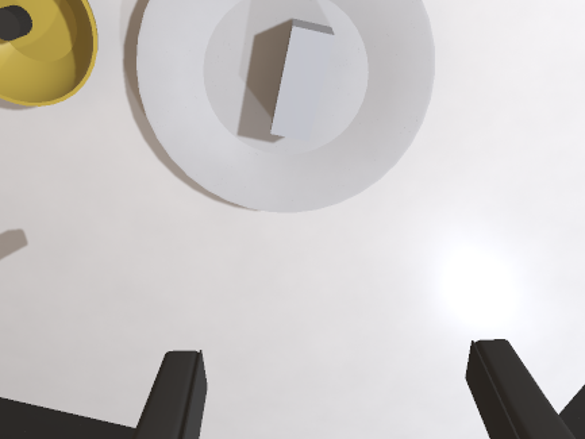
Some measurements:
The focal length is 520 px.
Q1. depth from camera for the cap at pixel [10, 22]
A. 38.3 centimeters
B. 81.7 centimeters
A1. A. 38.3 centimeters

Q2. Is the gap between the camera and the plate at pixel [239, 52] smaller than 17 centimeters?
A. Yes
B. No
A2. B. No

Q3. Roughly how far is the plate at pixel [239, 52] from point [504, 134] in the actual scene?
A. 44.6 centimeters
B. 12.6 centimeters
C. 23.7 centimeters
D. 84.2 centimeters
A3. C. 23.7 centimeters

